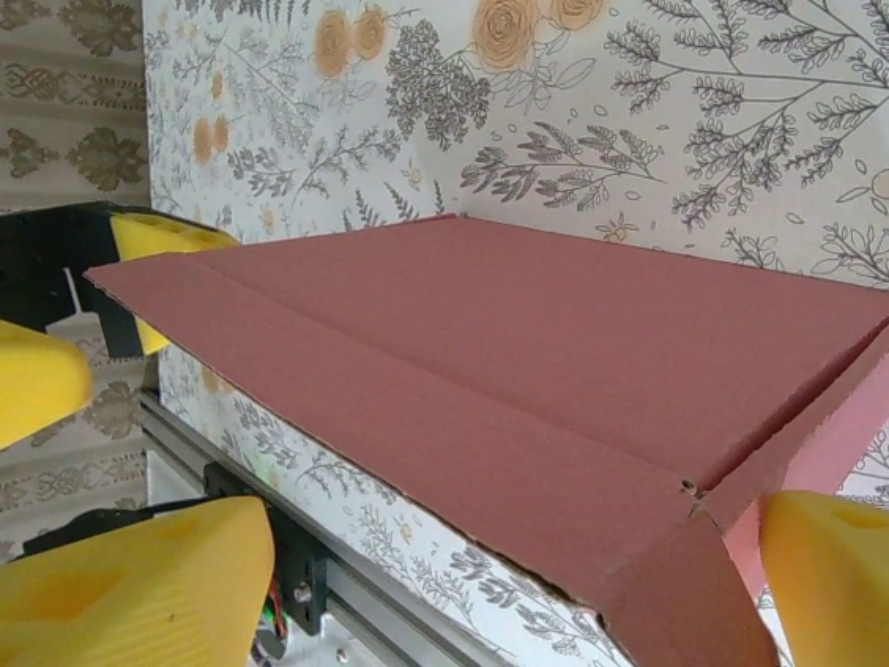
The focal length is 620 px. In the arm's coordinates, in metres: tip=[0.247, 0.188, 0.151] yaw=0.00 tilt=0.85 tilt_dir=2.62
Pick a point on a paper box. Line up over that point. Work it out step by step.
Paper box: at (593, 406)
Going straight down, the gripper lands at: (824, 378)
Offset right in the picture: about -0.004 m
Offset up in the picture: about 0.012 m (measured in the arm's xy plane; from this camera angle, the point appears below the landing spot)
Picture right, in the arm's axes = (cos(yaw), sin(yaw)) = (cos(0.00), sin(0.00)) = (1.000, 0.000)
Picture up, in the arm's axes = (-sin(yaw), cos(yaw)) = (0.000, 1.000)
Move = offset right * picture right + offset up * picture up = -0.004 * (1.000, 0.000) + 0.012 * (0.000, 1.000) = (-0.004, 0.012) m
New position = tip + move = (0.247, 0.188) + (-0.004, 0.012) = (0.243, 0.200) m
Length of the move = sqrt((-0.004)^2 + 0.012^2) = 0.013 m
Lined up to begin with (within 0.02 m)? 0.013 < 0.02, so yes
